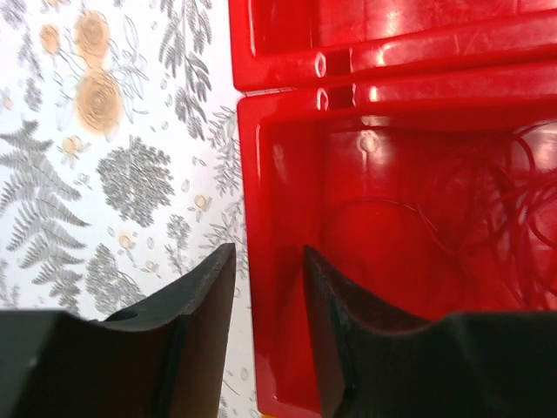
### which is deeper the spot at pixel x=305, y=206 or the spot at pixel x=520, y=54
spot at pixel x=305, y=206

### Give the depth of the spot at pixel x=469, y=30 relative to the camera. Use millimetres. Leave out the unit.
87

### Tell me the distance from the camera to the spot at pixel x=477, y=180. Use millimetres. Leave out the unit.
158

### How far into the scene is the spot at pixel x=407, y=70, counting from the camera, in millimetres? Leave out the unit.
94

